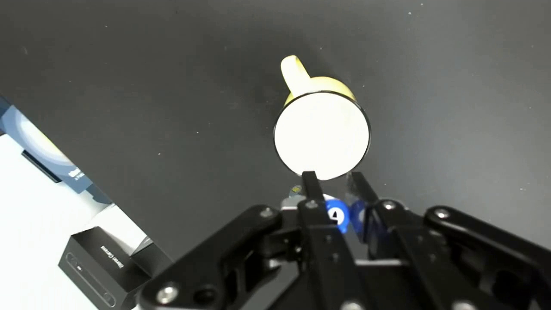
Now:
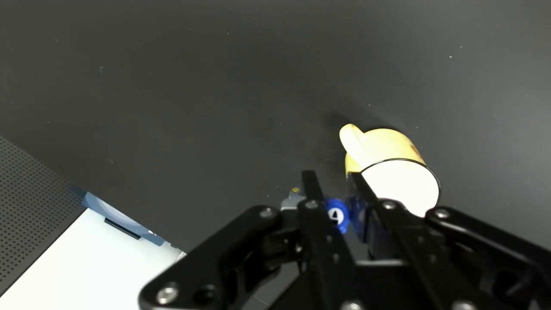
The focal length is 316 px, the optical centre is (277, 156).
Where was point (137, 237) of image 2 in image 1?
[57, 180]
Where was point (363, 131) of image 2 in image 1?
[310, 75]
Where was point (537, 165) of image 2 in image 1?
[468, 153]
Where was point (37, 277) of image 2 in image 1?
out of view
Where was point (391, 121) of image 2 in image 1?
[339, 73]
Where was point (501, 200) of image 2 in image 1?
[429, 186]
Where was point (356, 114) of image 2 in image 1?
[307, 56]
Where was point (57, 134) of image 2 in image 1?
out of view
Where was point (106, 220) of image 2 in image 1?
[23, 153]
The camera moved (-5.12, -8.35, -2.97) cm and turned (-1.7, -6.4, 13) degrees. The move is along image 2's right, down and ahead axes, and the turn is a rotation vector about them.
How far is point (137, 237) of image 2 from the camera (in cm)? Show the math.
In image 1: (57, 180)
Lens distortion: small
Corrected for the turn = (57, 180) rotated by (1.7, 6.4, -13) degrees = (115, 211)
Disparity in y = 211 − 237 = -26 px
Pixels from centre = 211 − 156 = 55 px
Depth = (focal length × move down − pixels from centre × move ahead) ÷ disparity = (316 × (-8.35) − 55 × (-2.97)) ÷ (-26) = (-2638.6 − (-163.35)) ÷ (-26) = -2475.25 ÷ (-26) = 95.2 cm
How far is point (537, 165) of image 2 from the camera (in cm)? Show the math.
In image 1: (468, 153)
Lens distortion: small
Corrected for the turn = (468, 153) rotated by (1.7, 6.4, -13) degrees = (513, 92)
Disparity in y = 92 − 165 = -73 px
Pixels from centre = 92 − 156 = -64 px
Depth = (focal length × move down − pixels from centre × move ahead) ÷ disparity = (316 × (-8.35) − (-64) × (-2.97)) ÷ (-73) = (-2638.6 − 190.08) ÷ (-73) = -2828.68 ÷ (-73) = 38.7 cm
